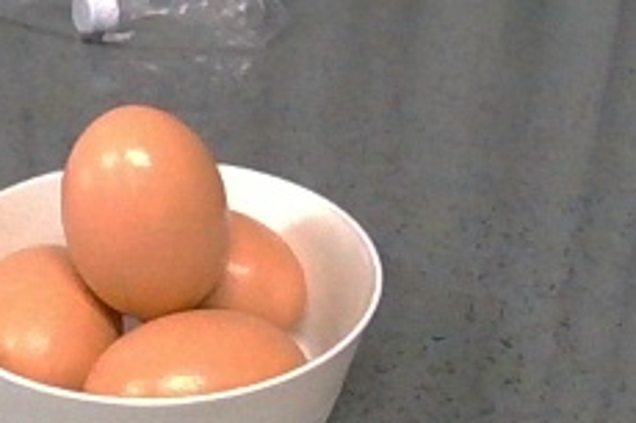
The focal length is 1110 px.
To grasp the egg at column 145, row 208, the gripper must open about 40 mm.
